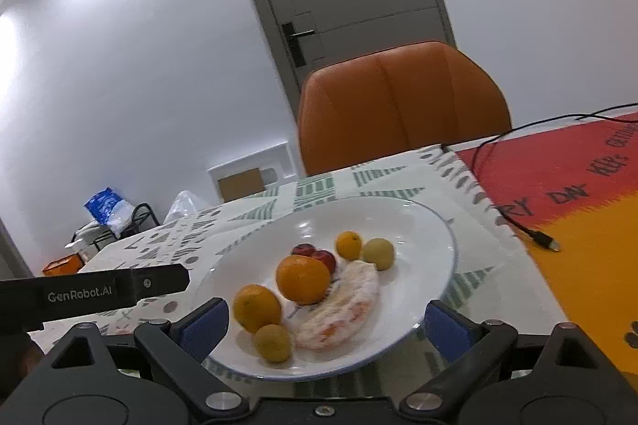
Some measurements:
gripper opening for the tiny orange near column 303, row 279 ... 4.1 cm
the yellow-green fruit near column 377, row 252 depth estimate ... 27.1 cm
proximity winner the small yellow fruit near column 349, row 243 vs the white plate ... The white plate
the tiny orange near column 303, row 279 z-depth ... 25.1 cm
